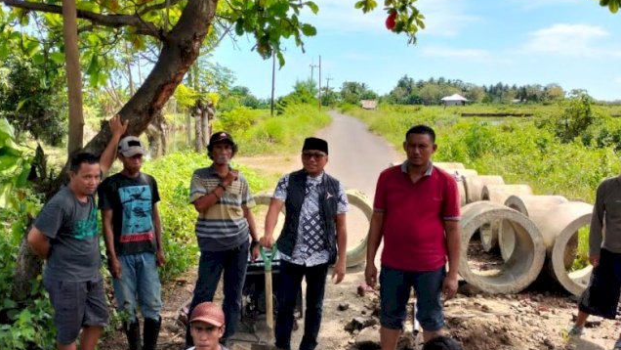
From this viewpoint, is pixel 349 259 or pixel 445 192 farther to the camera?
pixel 349 259

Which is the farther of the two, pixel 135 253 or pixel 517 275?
pixel 517 275

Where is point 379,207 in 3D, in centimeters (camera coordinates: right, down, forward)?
(49, 23, 398)

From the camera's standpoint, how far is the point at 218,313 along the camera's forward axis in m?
2.52

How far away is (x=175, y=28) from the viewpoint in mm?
4110

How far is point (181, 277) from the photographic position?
249 inches

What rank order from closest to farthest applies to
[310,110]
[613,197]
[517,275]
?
[613,197] < [517,275] < [310,110]

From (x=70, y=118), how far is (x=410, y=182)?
236 centimetres

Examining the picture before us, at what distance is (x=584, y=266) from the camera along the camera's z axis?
690 cm

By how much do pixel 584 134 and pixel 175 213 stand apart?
16.3 m

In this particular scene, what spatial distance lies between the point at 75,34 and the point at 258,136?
21.7 metres

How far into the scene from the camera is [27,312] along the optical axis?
3.65 m

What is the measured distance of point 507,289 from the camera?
239 inches

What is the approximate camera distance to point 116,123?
3.92 m

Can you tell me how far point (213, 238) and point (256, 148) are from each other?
1892 centimetres

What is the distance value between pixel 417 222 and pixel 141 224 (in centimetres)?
196

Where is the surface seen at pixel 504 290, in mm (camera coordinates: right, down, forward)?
(2094, 1252, 6051)

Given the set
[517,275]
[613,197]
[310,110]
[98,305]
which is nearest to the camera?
[98,305]

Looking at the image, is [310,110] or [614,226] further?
[310,110]

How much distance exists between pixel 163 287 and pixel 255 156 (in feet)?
50.7

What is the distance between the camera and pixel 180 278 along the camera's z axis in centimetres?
628

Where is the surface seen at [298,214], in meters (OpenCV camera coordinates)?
(-0.09, 0.28, 3.98)

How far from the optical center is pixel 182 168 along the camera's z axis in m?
11.0
